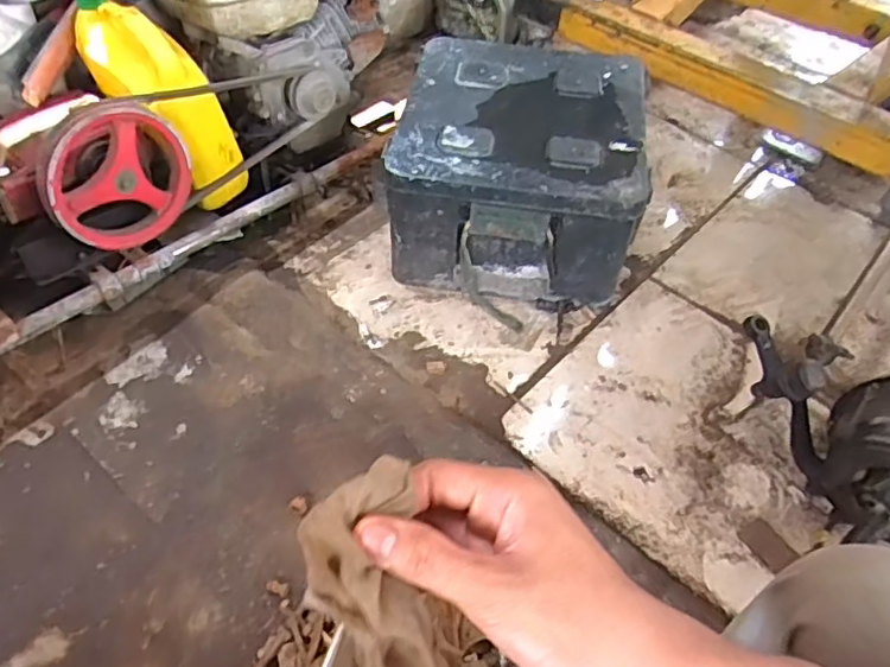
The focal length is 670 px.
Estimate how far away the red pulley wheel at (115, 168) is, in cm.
88.3
